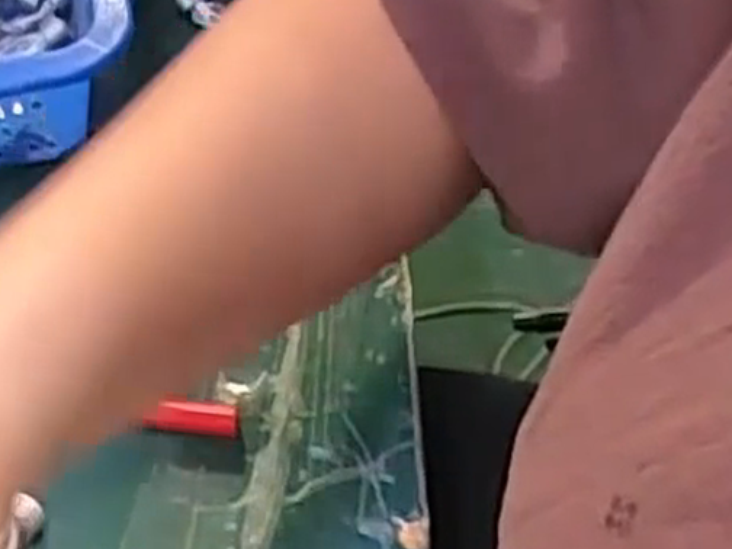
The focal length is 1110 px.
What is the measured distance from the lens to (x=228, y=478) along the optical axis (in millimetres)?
352

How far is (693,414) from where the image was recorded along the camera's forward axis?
0.680 feet

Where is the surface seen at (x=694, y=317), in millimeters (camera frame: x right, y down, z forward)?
(60, 7, 219)

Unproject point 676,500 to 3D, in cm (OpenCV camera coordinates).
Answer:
(5.2, 3.8, 20.5)

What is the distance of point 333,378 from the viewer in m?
0.374

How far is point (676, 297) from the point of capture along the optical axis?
0.224m

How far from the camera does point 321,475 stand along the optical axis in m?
0.352

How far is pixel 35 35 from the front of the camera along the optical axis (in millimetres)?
430

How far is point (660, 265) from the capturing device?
8.98 inches

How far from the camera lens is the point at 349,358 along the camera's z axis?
37.8cm

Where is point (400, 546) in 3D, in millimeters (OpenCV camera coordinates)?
(9, 79, 342)

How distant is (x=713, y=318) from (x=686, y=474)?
0.029 meters

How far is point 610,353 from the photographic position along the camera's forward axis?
235 mm

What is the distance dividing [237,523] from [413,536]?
0.052 meters

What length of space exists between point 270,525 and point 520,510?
12.0 centimetres
